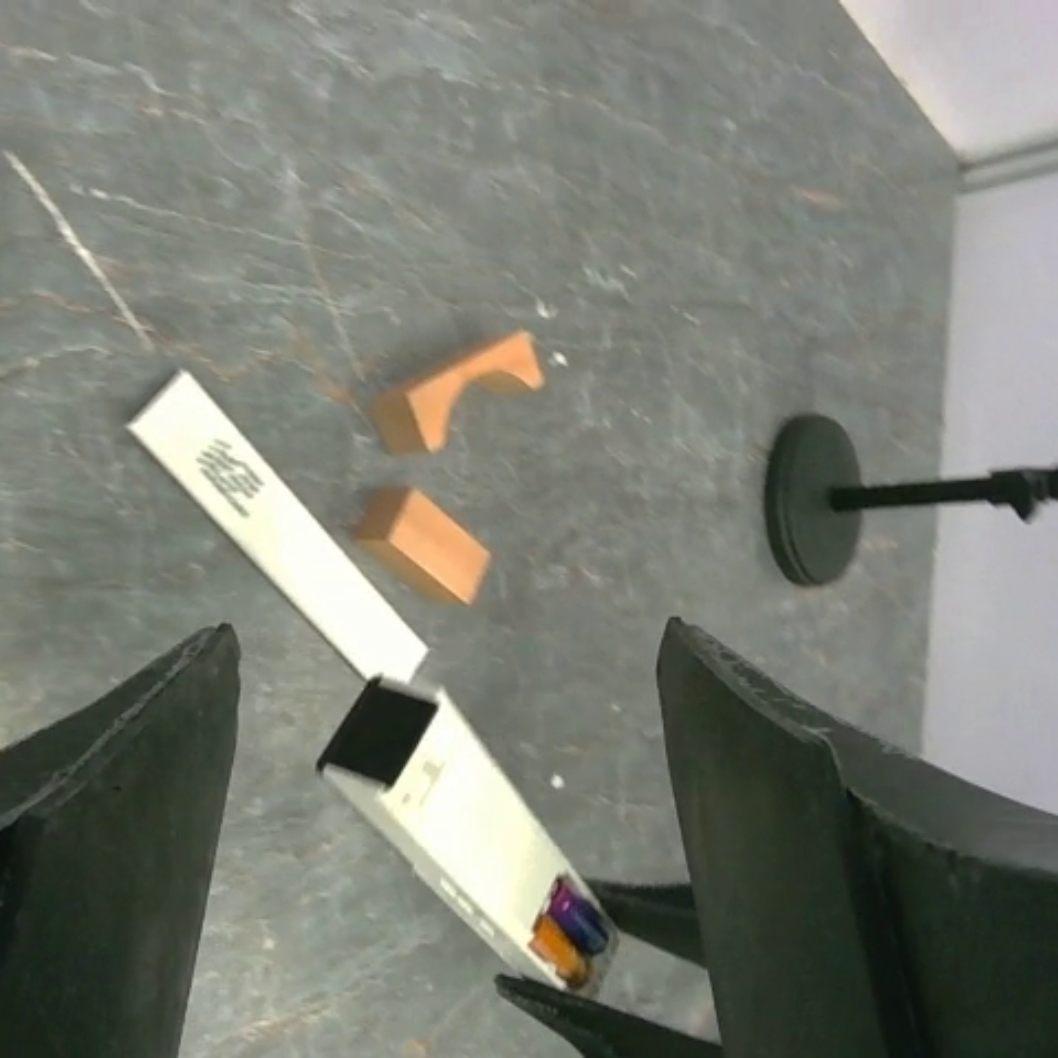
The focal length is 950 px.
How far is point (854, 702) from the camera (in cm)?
69.0
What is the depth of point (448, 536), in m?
0.377
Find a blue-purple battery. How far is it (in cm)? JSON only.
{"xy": [583, 924], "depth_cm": 29.5}
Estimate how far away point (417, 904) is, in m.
0.397
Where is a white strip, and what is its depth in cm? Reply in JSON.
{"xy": [179, 428], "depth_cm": 31.9}
